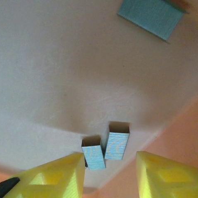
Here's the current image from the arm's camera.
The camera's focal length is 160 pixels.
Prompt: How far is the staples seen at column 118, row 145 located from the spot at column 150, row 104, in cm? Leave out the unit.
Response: 3

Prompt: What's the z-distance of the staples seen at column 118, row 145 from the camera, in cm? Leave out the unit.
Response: 10

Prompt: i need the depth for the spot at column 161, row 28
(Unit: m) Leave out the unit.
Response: 0.07

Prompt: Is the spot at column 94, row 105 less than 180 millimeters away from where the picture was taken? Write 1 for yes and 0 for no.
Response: 1

